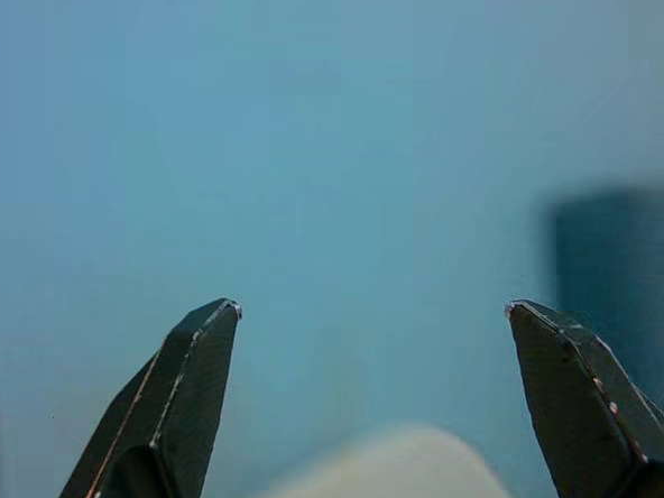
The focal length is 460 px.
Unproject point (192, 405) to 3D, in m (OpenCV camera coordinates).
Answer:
(-0.024, 0.027, 0.080)

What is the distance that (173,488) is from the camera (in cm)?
7.3

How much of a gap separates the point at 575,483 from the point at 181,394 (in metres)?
0.07

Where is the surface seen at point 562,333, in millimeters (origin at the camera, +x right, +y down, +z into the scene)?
(44, 16, 85)

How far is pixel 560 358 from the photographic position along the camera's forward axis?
0.271ft

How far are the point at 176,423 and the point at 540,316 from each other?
0.07 m

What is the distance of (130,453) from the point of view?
6.6 centimetres

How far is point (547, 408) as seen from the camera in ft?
0.28

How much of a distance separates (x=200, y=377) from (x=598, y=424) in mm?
68

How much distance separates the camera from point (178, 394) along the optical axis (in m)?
0.07

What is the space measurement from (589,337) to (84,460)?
0.09 metres

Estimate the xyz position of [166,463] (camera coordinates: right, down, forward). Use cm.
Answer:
(-2.5, 3.3, 7.0)

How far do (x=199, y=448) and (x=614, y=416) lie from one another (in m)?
0.07

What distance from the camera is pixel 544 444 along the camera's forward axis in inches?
3.42

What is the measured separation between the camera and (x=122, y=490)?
6.6cm

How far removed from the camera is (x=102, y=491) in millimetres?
62

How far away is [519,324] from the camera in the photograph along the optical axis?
0.10 m
